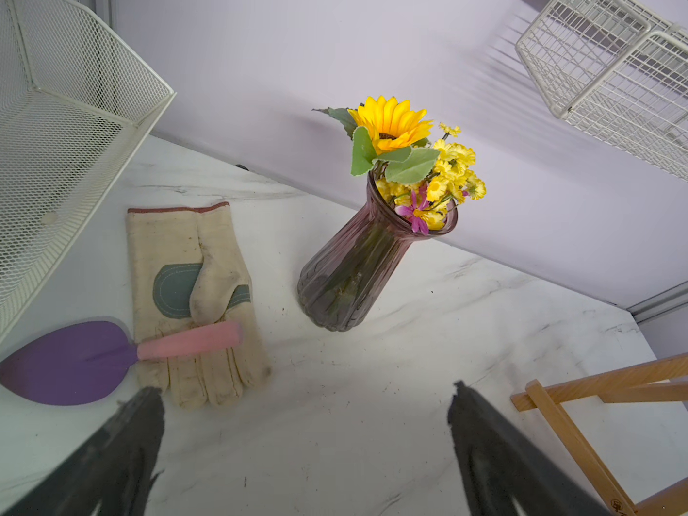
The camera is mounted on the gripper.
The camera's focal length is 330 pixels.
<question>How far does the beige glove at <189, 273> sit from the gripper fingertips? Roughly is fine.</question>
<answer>Looks like 34 cm.</answer>
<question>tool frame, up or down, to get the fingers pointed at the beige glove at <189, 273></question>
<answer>It's down in the gripper's frame.</answer>
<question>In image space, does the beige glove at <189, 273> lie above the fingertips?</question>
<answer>Yes.</answer>
